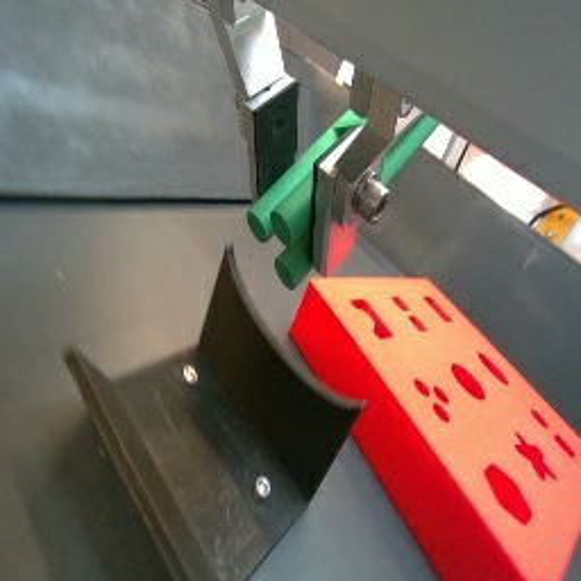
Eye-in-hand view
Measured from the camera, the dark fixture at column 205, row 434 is 9 in away.
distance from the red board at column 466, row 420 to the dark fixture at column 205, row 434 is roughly 8 in
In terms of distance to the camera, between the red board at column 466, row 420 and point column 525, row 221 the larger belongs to point column 525, row 221.
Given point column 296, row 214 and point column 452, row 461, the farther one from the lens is point column 452, row 461.
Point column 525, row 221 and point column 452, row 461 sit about 18 in from each other.
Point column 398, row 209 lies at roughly 24 in from the camera.
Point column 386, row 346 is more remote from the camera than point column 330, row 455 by 4 in.
